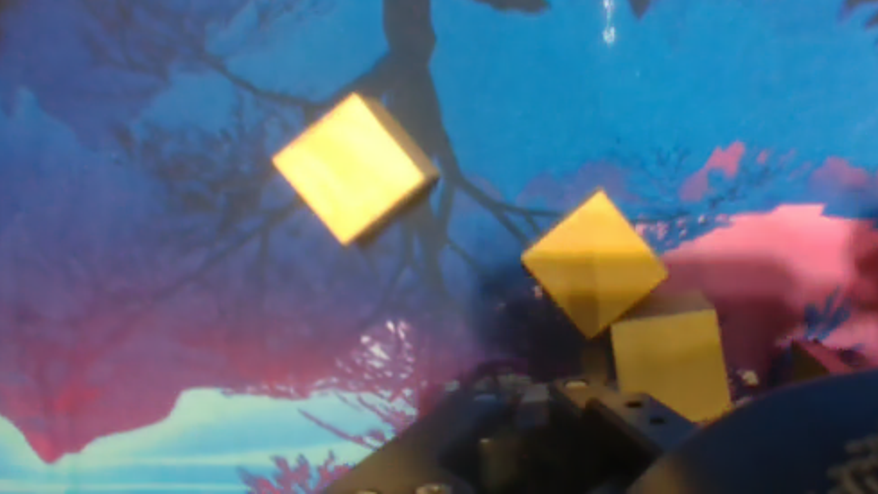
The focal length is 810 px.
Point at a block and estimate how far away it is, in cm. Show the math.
Location: (356, 167)
Opposite edges: (318, 120), (392, 212)
Apparent span = sqrt((392 - 318)^2 + (212 - 120)^2) = 118 px
Physical span: about 3.2 cm
Distance from the camera = focal length * physical span / apparent span = 810 * 3.2 / 118 = 22.0 cm
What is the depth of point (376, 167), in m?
0.221
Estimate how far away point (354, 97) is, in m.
0.220
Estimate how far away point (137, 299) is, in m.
0.254
